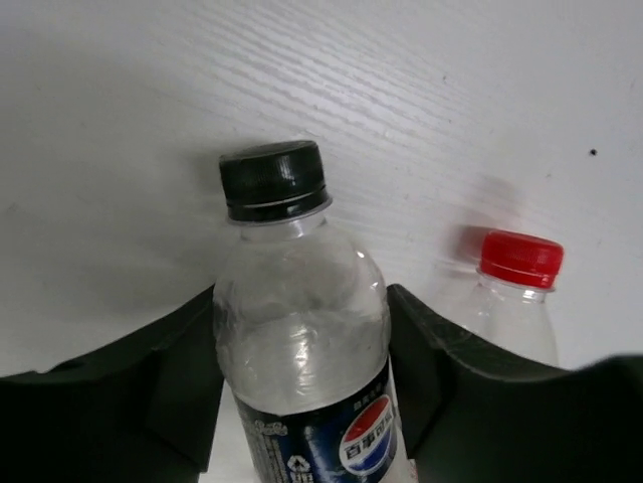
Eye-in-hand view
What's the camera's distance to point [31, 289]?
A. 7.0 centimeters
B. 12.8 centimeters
B
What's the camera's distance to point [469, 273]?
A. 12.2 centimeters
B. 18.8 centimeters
B
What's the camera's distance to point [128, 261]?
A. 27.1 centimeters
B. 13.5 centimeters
B
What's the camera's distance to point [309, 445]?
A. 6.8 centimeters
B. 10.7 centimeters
B
